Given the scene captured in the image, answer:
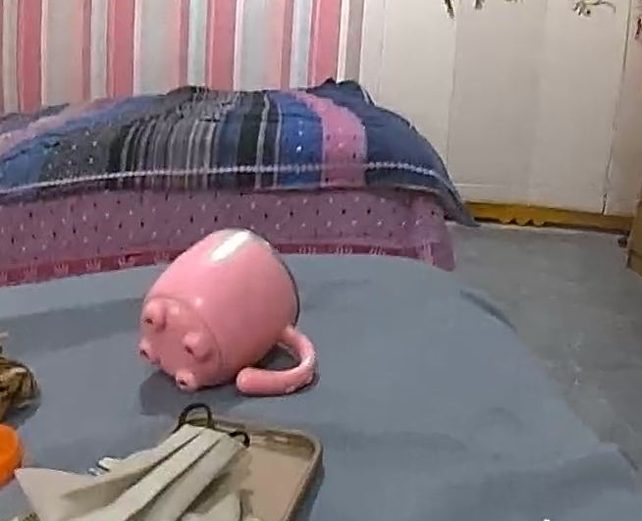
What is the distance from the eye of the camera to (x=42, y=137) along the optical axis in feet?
4.43

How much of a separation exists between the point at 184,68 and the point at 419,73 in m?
1.24

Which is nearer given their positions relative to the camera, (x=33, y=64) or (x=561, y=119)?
(x=561, y=119)

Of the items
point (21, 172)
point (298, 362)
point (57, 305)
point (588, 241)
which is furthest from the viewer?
point (588, 241)

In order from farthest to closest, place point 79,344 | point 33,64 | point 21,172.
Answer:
point 33,64
point 21,172
point 79,344

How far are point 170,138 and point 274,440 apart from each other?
41.97 inches

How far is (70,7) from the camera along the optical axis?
2.84m

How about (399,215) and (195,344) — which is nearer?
(195,344)

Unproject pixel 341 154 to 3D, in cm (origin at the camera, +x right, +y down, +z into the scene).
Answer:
(3.6, -21.3, 120.1)

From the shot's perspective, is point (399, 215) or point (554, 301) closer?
point (399, 215)

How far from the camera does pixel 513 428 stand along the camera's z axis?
28.0 centimetres

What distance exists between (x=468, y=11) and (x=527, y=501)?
2528 millimetres

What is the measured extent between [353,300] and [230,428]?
16.9 cm

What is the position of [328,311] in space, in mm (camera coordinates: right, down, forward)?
(5, 35, 413)

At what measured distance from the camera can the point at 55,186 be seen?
1173 millimetres

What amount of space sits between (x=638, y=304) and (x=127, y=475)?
1.97m

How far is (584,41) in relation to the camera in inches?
96.12

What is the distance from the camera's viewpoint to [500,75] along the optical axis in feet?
8.16

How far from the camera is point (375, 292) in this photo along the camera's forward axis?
1.431 ft

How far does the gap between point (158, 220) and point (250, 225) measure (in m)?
0.19

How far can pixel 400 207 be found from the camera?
120.6cm

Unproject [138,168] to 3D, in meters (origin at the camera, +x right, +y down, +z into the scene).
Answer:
(-0.369, -0.200, 1.192)

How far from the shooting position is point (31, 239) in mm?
1196
